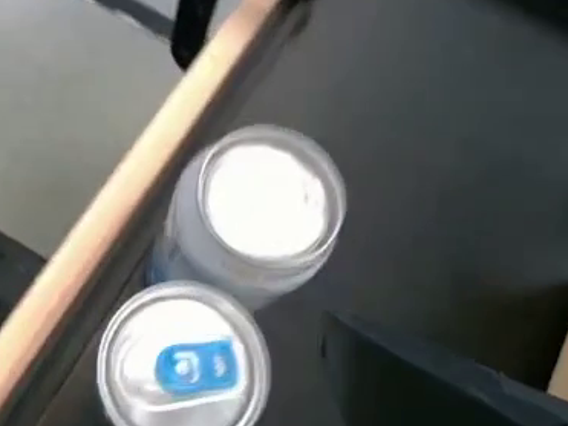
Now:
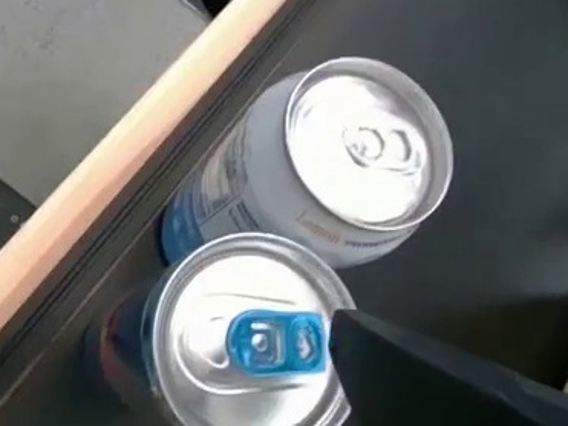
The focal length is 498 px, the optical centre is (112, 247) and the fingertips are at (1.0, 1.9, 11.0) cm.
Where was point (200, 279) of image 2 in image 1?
[134, 324]
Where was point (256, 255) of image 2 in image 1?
[179, 299]
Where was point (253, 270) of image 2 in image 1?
[174, 313]
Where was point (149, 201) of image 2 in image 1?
[128, 256]
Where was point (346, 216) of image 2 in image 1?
[258, 258]
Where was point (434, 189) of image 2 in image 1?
[333, 221]
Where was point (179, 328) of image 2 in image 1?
[120, 364]
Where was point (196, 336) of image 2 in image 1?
[132, 368]
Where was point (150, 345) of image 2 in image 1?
[100, 379]
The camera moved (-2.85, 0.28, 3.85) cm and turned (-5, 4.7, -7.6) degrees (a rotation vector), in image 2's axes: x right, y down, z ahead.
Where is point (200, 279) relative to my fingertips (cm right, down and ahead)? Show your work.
Match in image 1: (134, 324)
Lens distortion: small
With the camera's turn undone = (134, 324) rotated by (5, -4.7, 7.6) degrees = (86, 280)
Parallax in x = 86 − 200 = -114 px
Pixels from centre = 86 − 112 = -26 px
Depth = (focal length × move right − pixels from centre × move ahead) ÷ parallax = (498 × (-2.85) − (-26) × 3.85) ÷ (-114) = (-1419.3 − (-100.1)) ÷ (-114) = -1319.2 ÷ (-114) = 11.6 cm
Right of the camera = (x − centre x) × depth ÷ focal length = (200 − 112) × 11.6 ÷ 498 = 2.0 cm
Down from the camera = (y − centre y) × depth ÷ focal length = (279 − 247) × 11.6 ÷ 498 = 0.7 cm
Offset = (right, down, depth) − fingertips = (2.0, 0.7, 11.6) − (1.0, 1.9, 11.0) = (1.0, -1.2, 0.6) cm
Is that point where the fingertips would close? maybe
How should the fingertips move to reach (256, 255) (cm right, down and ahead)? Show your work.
Match in image 1: (179, 299)
Lens distortion: small
With the camera's turn undone = (179, 299) rotated by (5, -4.7, 7.6) degrees = (133, 261)
Parallax in x = 133 − 256 = -123 px
Pixels from centre = 133 − 112 = 21 px
Depth = (focal length × move right − pixels from centre × move ahead) ÷ parallax = (498 × (-2.85) − 21 × 3.85) ÷ (-123) = (-1419.3 − 80.85) ÷ (-123) = -1500.15 ÷ (-123) = 12.2 cm
Right of the camera = (x − centre x) × depth ÷ focal length = (256 − 112) × 12.2 ÷ 498 = 3.5 cm
Down from the camera = (y − centre y) × depth ÷ focal length = (255 − 247) × 12.2 ÷ 498 = 0.2 cm
Offset = (right, down, depth) − fingertips = (3.5, 0.2, 12.2) − (1.0, 1.9, 11.0) = (2.5, -1.7, 1.2) cm
Is that point where the fingertips would close? no
